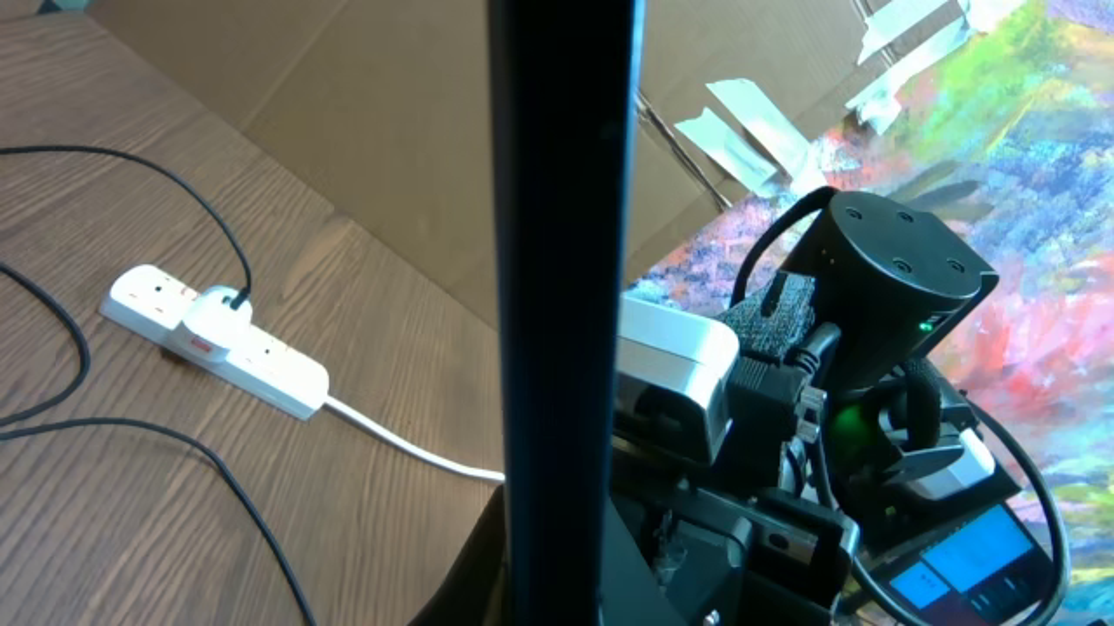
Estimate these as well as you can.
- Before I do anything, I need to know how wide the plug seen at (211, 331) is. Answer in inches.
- Close to 2.0 in.
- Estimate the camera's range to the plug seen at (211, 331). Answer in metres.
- Depth: 0.489 m.
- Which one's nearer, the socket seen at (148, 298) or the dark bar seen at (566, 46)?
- The dark bar is closest.
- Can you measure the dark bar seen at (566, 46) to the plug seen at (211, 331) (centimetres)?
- It comes to 54.2 cm.
